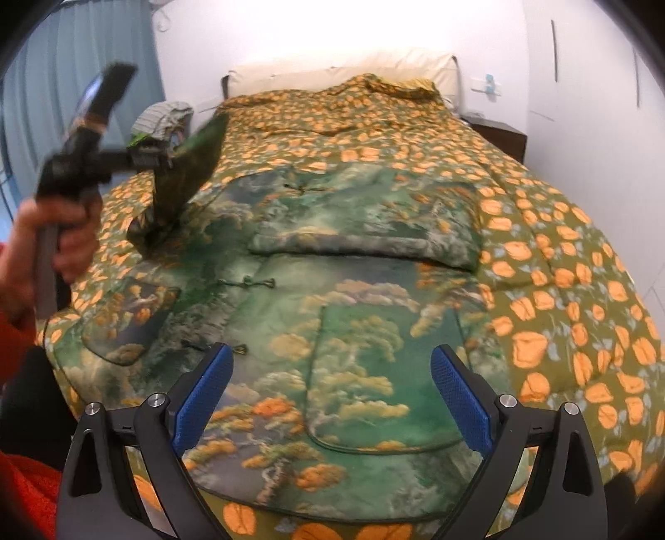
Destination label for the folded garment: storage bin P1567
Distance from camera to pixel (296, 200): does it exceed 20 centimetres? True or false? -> True.
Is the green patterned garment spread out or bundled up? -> Mostly spread out
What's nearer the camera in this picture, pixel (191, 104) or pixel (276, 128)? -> pixel (276, 128)
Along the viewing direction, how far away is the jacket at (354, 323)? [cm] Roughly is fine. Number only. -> 23
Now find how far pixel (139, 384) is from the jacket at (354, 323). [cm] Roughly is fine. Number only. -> 23
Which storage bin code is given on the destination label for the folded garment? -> P1567
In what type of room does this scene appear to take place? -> A bedroom
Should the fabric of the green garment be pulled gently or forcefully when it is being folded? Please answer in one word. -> Gently
